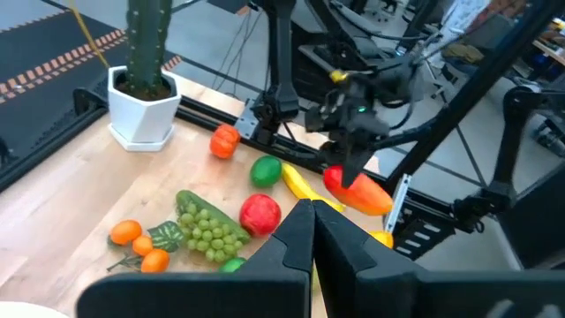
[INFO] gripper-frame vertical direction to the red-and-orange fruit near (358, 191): down
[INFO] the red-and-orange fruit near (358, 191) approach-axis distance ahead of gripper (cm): 31.3
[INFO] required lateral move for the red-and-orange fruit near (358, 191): right
